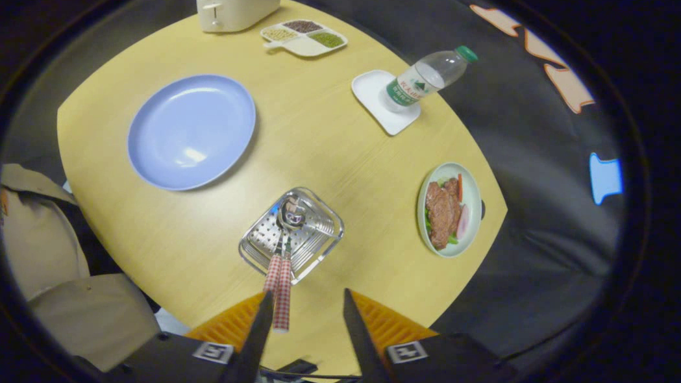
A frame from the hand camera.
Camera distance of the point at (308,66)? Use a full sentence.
The distance between the lens and the point at (308,66) is 33.7 centimetres.
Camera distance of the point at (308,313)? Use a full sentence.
The distance between the lens and the point at (308,313) is 29.7 centimetres.
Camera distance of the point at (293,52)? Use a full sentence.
The distance between the lens and the point at (293,52) is 33.0 centimetres.
